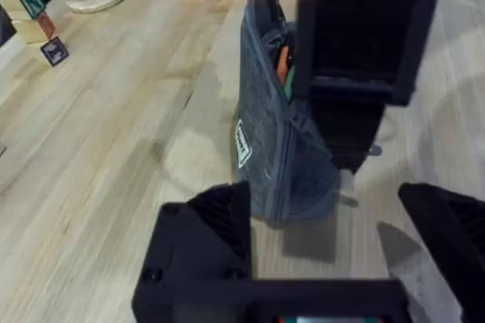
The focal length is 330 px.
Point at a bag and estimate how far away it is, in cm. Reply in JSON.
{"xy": [286, 167], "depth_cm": 21.8}
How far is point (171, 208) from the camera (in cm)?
17.0
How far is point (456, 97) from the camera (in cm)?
33.0
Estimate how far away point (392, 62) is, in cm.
9.6
